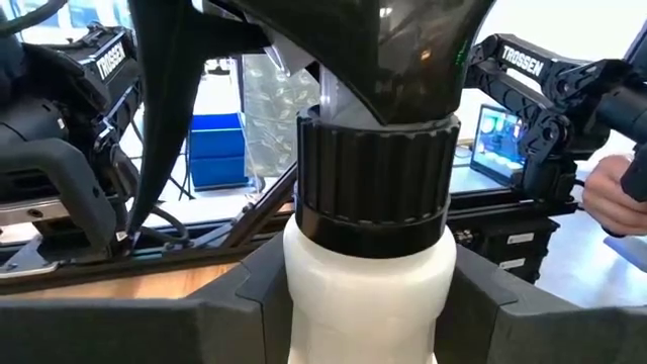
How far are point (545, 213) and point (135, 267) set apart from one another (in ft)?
1.753

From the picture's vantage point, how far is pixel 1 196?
0.536 ft

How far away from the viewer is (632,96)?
0.359 meters

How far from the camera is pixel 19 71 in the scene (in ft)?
0.702

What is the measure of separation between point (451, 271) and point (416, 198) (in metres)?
0.019

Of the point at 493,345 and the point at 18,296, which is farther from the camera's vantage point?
the point at 18,296

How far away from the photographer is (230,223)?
1.190ft

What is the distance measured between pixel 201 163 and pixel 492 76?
6.211 ft

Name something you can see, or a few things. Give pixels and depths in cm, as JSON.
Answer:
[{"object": "white bottle", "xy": [369, 293], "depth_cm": 6.8}]

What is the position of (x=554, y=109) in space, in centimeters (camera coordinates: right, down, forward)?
(30.3, -10.0, 43.0)

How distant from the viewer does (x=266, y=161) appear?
1.985 meters

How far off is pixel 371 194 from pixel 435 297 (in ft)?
0.089

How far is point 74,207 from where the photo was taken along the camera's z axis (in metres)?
0.163

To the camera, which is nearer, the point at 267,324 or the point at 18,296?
the point at 267,324

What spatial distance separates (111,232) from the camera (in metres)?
0.185

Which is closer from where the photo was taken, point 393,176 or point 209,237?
point 393,176

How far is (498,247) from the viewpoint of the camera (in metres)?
0.459

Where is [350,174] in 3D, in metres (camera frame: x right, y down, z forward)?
(0.005, -0.002, 0.067)
